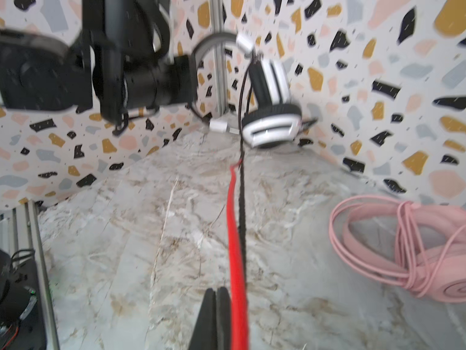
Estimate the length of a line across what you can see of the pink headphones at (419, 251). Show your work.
Physical size ≈ 14.9 cm
Opposite edges: (414, 293), (426, 205)
Size in the image = √((426 − 414)² + (293 − 205)²) = 89 px
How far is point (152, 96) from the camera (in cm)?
26.5
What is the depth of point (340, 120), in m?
0.55
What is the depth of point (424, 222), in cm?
36.3
